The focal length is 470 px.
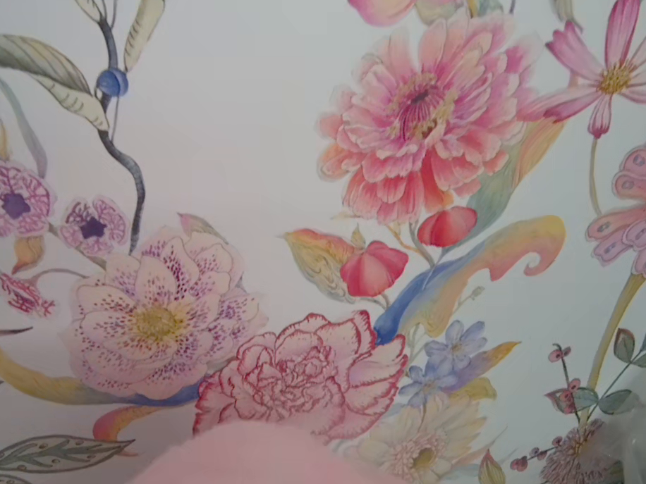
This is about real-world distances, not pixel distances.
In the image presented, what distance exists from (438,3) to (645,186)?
0.658ft

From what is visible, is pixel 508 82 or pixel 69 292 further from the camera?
pixel 508 82

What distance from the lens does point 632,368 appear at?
0.439 meters

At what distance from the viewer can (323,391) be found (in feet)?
1.115

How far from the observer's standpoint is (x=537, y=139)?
0.983 feet

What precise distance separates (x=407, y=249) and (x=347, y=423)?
14.0 cm

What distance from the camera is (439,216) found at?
304 millimetres

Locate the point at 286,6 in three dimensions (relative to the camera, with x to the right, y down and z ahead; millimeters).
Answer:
(-18, -101, 224)

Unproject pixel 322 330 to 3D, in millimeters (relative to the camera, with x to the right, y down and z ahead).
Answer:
(-2, 56, 317)

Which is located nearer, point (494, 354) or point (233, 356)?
point (233, 356)

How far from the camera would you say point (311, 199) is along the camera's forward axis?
27.2cm

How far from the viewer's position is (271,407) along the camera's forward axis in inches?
13.02

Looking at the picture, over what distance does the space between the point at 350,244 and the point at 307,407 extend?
125mm

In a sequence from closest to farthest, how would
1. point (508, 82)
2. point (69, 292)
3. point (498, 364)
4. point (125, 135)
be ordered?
point (125, 135), point (69, 292), point (508, 82), point (498, 364)

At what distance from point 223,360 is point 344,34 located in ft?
0.636

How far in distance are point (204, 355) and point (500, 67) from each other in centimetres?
23.2

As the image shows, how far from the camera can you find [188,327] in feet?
0.933

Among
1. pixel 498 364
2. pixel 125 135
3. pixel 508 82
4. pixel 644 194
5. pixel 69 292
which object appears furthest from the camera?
pixel 498 364

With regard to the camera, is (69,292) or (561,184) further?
(561,184)

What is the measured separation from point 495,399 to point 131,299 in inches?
11.82

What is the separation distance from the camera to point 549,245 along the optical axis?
1.124 ft

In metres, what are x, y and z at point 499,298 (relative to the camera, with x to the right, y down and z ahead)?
(0.124, 0.039, 0.352)

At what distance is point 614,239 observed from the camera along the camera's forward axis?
357 mm
